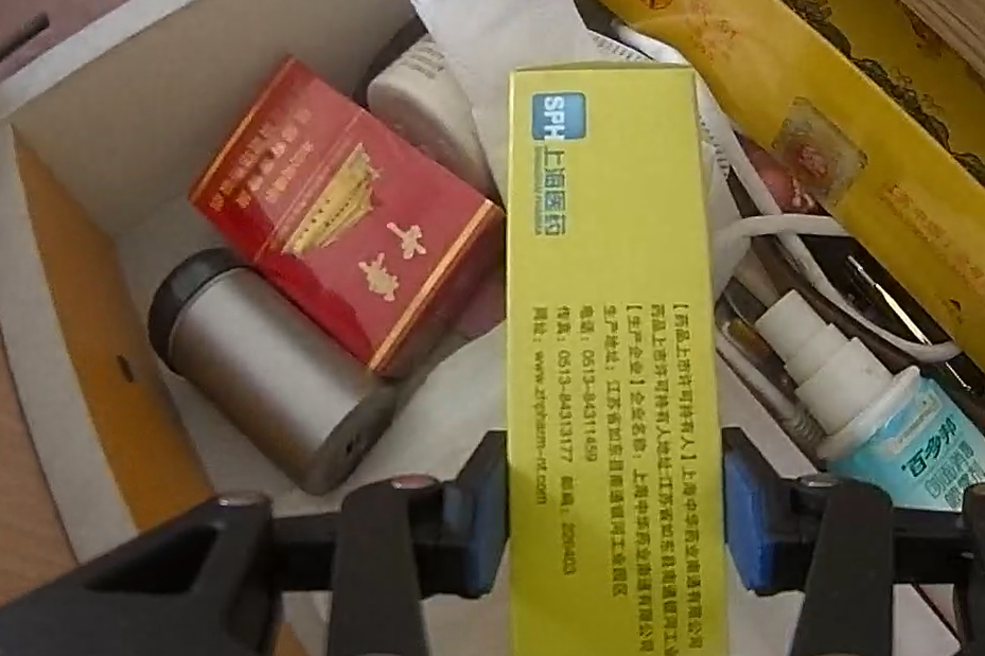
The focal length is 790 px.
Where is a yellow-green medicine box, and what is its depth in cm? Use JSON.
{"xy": [608, 295], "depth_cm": 13.7}
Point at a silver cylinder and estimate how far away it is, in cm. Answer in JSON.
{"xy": [269, 364], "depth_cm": 18.5}
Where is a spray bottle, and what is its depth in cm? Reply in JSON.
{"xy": [872, 401], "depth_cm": 19.1}
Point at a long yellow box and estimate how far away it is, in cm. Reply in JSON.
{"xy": [863, 134], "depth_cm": 18.4}
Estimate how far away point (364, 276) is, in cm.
19.7
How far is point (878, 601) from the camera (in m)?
0.066
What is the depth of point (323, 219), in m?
0.202
